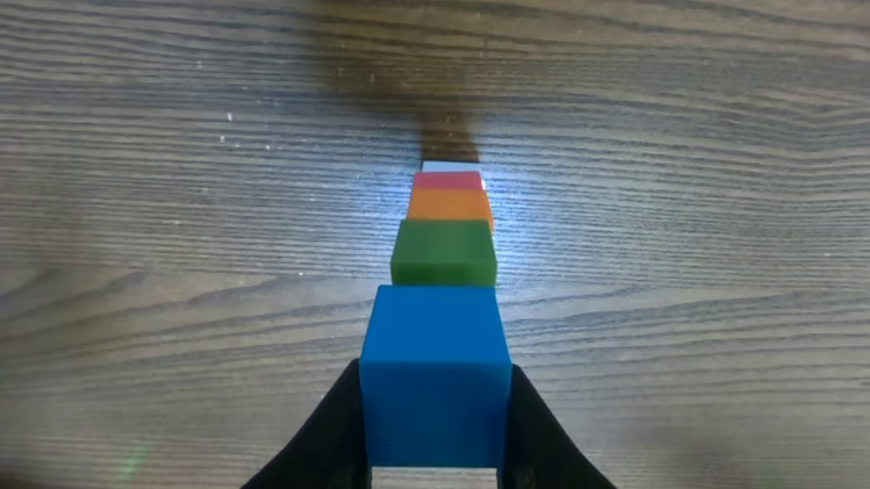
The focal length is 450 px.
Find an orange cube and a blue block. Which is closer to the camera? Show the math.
Orange cube: pixel (439, 204), depth ≈ 13.8 cm
Blue block: pixel (437, 359), depth ≈ 8.0 cm
Compare the depths: 8.0 < 13.8
Answer: blue block
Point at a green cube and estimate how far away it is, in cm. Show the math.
Location: (445, 251)
Edge pixels: (393, 253), (494, 253)
Apparent size = 494 - 393 = 101 px
Actual size ≈ 2.5 cm
Depth = focal length · actual size / apparent size = 450 · 2.5 / 101 = 11.1 cm
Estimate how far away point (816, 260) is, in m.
0.217
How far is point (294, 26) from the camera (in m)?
0.178
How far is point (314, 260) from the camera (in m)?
0.222
